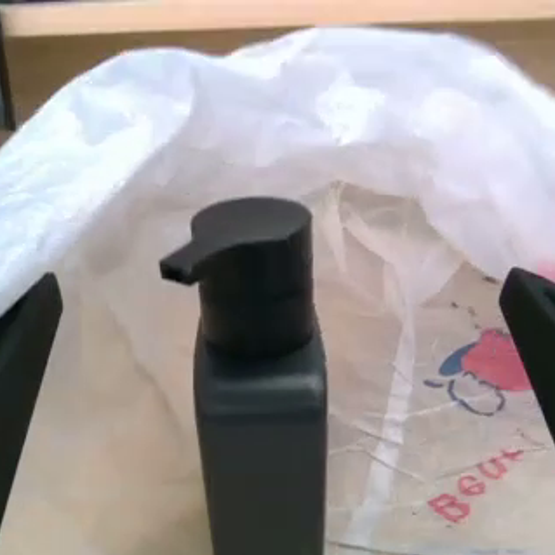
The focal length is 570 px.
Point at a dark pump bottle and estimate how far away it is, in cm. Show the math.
Location: (242, 258)
Edge pixels: (195, 407), (326, 394)
Size in the image = √((326 - 195)² + (407 - 394)²) = 132 px
True size ≈ 3.2 cm
Distance from the camera = focal length × true size / size in the image = 570 × 3.2 / 132 = 13.8 cm
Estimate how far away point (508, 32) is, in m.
0.39
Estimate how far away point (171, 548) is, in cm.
21.9
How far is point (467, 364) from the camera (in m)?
0.30
